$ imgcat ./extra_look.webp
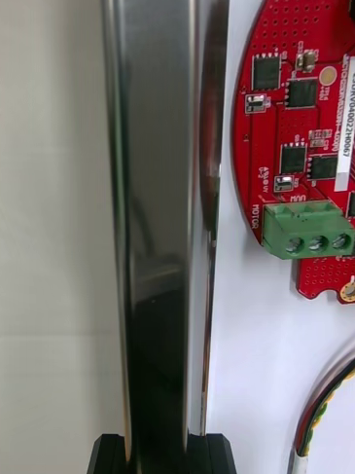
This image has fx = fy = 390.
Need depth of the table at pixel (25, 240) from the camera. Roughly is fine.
12 cm

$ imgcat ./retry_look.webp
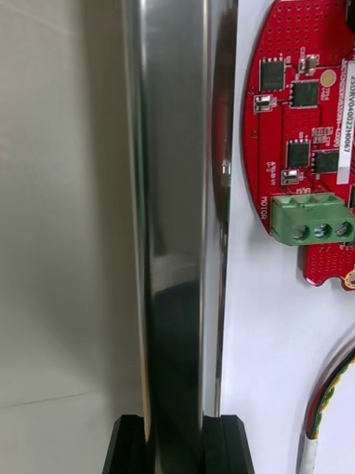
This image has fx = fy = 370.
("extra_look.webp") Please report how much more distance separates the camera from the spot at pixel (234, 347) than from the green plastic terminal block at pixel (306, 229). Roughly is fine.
3 cm

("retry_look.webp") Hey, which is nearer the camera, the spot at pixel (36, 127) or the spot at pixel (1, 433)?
the spot at pixel (36, 127)

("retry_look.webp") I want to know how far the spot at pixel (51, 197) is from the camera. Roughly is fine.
9 cm

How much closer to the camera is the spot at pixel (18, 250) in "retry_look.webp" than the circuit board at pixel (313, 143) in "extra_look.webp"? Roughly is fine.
3 cm

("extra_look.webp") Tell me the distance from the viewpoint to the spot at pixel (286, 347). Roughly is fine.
15 cm

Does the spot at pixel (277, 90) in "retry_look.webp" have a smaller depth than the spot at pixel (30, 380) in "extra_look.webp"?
yep

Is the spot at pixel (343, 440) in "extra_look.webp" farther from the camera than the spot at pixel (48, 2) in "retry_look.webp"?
yep

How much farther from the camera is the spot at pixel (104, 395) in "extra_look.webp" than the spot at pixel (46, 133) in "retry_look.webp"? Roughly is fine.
6 cm

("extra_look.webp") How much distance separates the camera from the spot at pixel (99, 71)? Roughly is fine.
11 cm

